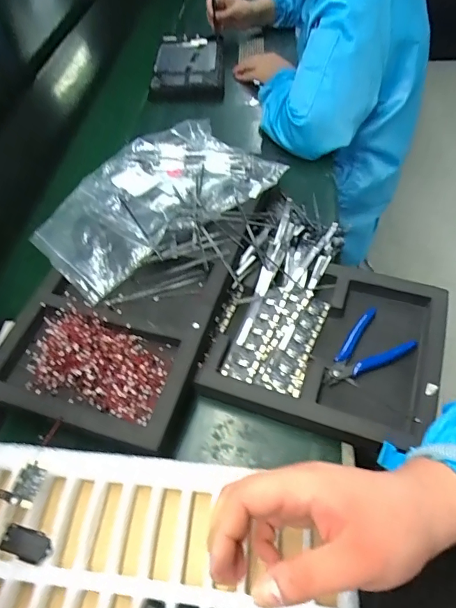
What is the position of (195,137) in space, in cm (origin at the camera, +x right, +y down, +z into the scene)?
(-5.2, -27.0, 68.4)

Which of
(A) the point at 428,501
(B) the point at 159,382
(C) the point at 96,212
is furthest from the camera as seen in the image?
(C) the point at 96,212

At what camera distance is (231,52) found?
1008 millimetres

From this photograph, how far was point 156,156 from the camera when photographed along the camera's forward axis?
650mm

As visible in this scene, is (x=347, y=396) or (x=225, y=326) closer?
(x=347, y=396)

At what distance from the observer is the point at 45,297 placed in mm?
535

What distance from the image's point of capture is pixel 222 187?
1.984ft

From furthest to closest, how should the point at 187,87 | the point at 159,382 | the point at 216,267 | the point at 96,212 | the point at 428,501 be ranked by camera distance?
the point at 187,87 > the point at 96,212 > the point at 216,267 > the point at 159,382 > the point at 428,501

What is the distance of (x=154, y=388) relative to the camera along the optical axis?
1.479ft

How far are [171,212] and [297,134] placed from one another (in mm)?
290

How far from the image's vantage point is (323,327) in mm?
523

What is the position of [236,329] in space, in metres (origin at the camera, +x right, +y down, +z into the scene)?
(0.011, 0.032, 0.522)

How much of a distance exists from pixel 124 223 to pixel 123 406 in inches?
9.76

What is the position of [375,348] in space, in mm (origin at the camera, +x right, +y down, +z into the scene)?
(176, 53, 504)

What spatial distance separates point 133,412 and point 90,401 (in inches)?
1.99

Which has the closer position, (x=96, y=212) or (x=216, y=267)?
(x=216, y=267)

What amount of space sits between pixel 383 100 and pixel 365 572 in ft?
2.648

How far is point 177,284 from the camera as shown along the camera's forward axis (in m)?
0.534

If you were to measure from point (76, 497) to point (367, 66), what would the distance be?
0.763 metres

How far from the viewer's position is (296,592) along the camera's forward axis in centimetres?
22.6

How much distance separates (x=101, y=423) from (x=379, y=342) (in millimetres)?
330

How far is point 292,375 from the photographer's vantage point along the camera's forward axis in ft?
1.592

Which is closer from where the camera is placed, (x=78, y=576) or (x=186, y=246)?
(x=78, y=576)
